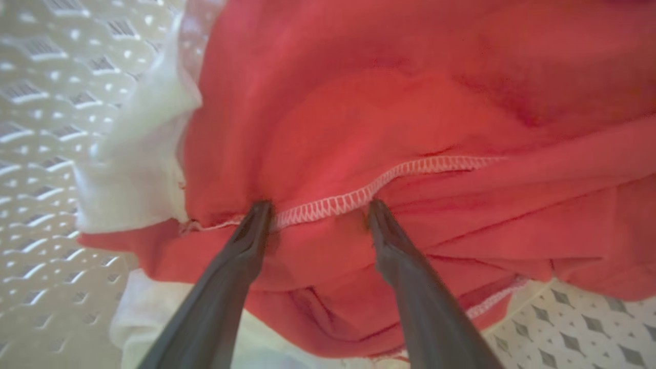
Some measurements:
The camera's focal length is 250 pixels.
Between the surface at (75, 347) and the surface at (86, 313), how far is it?
Answer: ~1.5 centimetres.
Guess how far the surface at (97, 302) is from the lens.
Answer: ~11.9 centimetres.
Quick sanity check: the surface at (75, 347) more than 20 centimetres out from the camera? (Y/N)
Answer: N.
The surface at (86, 313) is how far from the camera?
Answer: ~11.6 centimetres.
